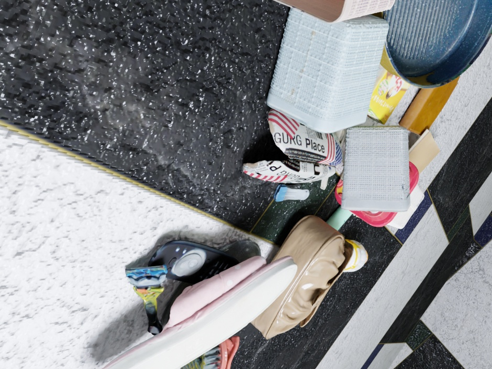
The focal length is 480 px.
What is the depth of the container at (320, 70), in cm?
51.0
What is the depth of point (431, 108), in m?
0.865
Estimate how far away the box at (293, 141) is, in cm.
60.4
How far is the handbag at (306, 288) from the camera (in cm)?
76.9
